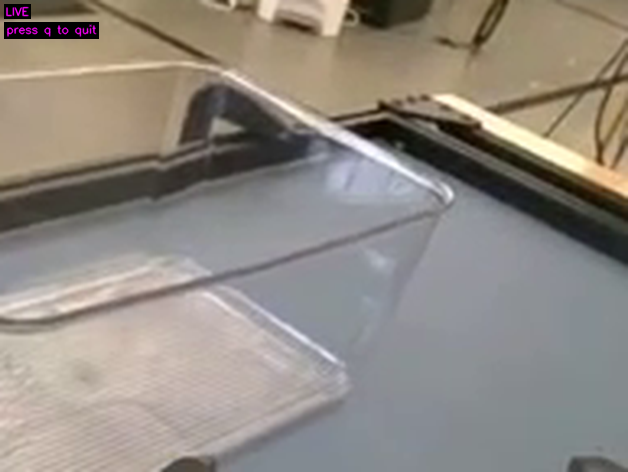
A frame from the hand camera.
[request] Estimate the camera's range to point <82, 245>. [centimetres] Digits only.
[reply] 53.5
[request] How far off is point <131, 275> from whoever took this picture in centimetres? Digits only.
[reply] 52.3
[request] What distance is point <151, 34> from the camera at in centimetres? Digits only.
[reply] 396.3
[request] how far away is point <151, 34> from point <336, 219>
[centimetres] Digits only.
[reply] 358.5
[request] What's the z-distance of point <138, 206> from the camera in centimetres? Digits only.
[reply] 56.7
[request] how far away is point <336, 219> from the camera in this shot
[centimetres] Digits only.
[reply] 50.8
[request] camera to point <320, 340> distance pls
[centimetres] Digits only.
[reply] 47.2
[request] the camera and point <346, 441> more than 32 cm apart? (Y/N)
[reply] Y
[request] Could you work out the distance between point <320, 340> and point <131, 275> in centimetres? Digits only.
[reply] 11.0
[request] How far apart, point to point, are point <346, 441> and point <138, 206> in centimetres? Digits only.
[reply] 18.8
